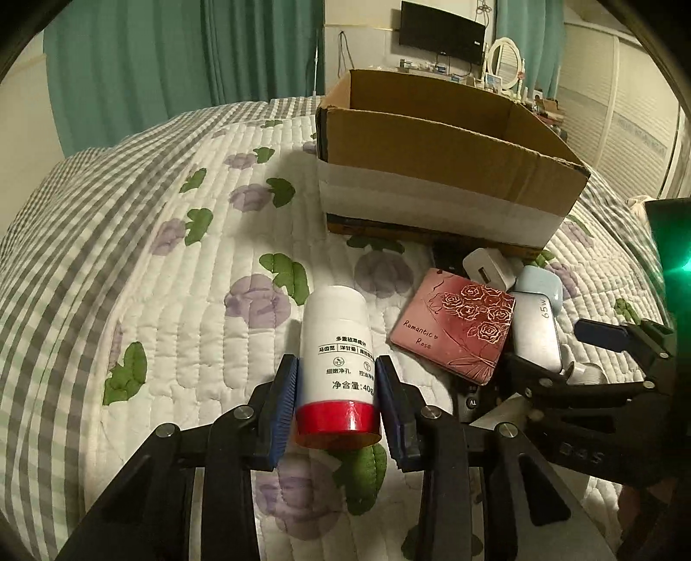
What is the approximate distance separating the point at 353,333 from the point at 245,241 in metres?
0.12

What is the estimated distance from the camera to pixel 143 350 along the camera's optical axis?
12.6 centimetres

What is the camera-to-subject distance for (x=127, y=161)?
0.23m

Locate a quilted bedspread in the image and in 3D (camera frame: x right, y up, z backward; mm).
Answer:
(181, 268), at (-113, 20, -170)

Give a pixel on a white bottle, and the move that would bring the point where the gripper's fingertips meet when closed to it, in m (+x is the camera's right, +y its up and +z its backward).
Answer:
[334,345], offset (0.000, 0.014, 0.021)

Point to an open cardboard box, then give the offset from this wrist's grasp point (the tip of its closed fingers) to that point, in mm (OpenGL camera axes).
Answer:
[436,172], offset (66, 115, -20)

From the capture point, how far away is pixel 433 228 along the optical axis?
197mm

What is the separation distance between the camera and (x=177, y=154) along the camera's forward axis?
26.2 centimetres

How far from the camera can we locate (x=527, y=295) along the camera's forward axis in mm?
161

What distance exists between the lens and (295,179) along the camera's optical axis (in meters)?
0.26

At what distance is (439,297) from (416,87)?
0.843 ft

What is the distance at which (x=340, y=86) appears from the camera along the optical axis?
18.5cm

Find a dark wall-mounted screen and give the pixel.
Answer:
(441, 30)

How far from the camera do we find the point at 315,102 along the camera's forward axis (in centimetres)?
44.6

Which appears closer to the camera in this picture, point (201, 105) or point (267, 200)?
point (267, 200)

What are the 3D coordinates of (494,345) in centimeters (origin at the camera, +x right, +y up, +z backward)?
(9.8, -3.1, -14.0)

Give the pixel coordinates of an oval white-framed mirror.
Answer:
[504, 58]

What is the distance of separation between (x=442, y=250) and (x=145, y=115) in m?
1.46

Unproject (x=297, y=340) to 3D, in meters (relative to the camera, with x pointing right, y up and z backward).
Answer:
(-0.021, -0.025, -0.145)

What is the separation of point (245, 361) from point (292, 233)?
114 mm

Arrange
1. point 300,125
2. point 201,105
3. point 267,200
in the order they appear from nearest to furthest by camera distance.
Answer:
point 267,200 < point 300,125 < point 201,105

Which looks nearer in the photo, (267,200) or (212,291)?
(212,291)
